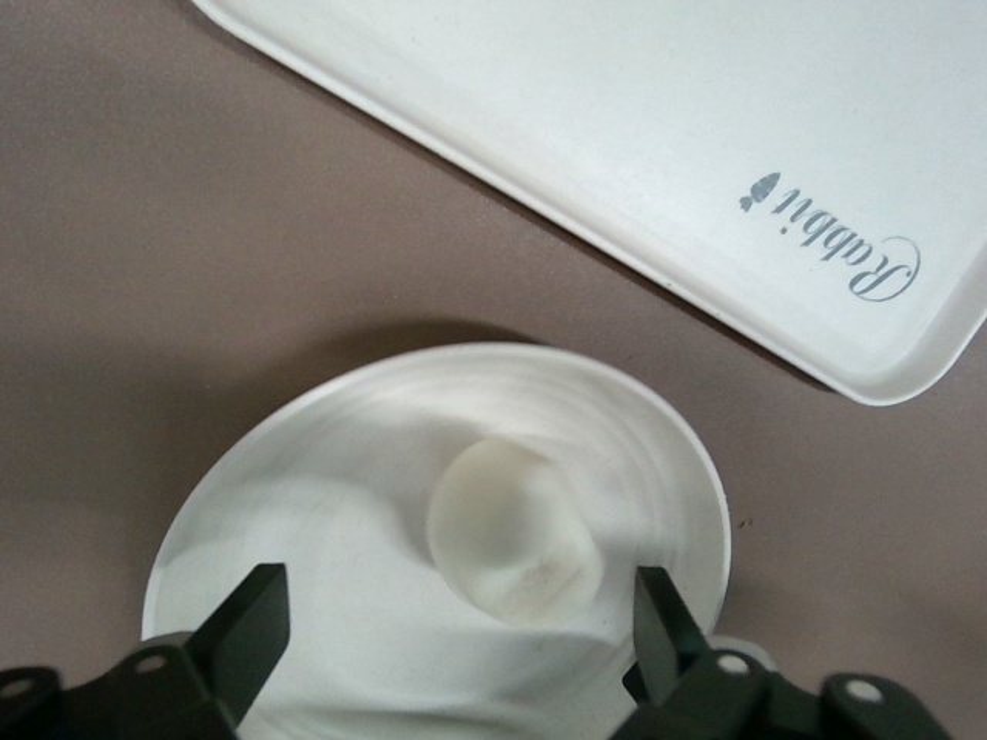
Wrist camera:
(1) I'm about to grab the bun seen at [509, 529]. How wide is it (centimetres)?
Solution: Roughly 5.0 centimetres.
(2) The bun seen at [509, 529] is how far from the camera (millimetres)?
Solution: It's roughly 188 millimetres from the lens.
